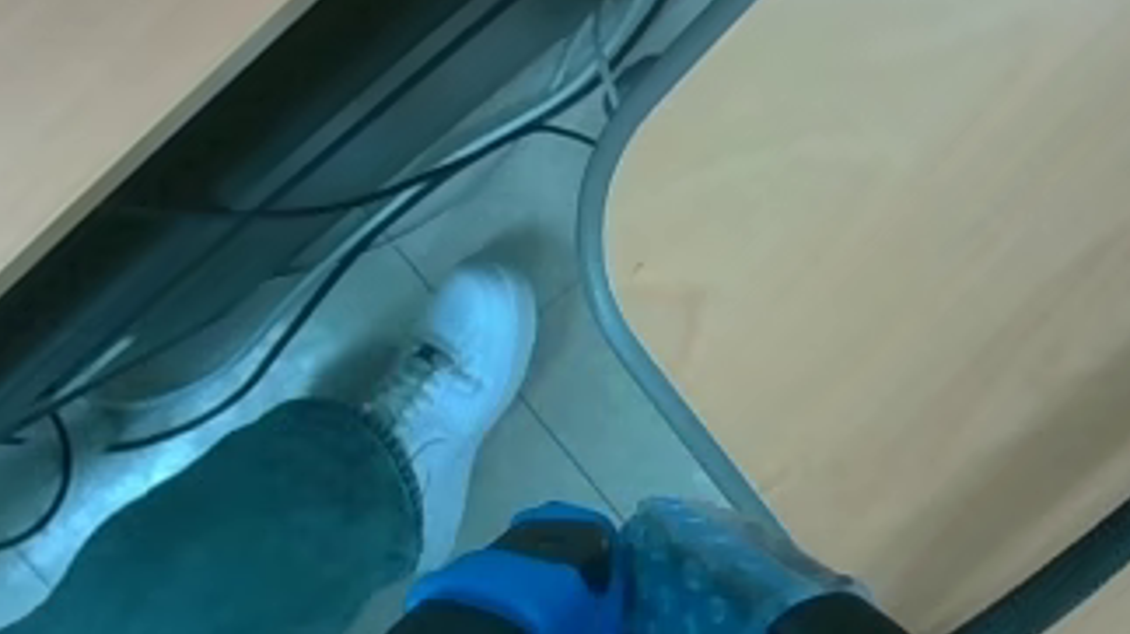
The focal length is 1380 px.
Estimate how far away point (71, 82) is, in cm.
41.6
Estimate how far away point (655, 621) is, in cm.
12.4
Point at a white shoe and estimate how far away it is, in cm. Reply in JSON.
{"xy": [456, 380], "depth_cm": 109.2}
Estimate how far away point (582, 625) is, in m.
0.117
